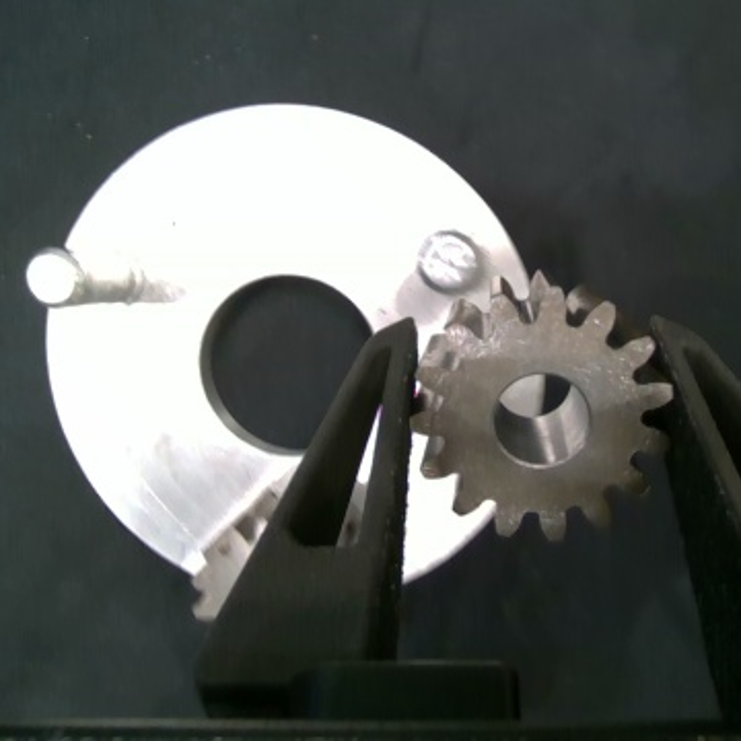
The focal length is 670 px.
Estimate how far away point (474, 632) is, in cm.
20.3
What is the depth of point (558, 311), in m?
0.101
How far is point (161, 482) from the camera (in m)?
0.193
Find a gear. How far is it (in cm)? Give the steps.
Position in the image: (538, 460)
Edges: (424, 353), (632, 457)
Apparent span = √((632 - 424)² + (457 - 353)²) = 233 px
Real span ≈ 3.6 cm
Distance from the camera = focal length · real span / apparent span = 670 · 3.6 / 233 = 10.4 cm
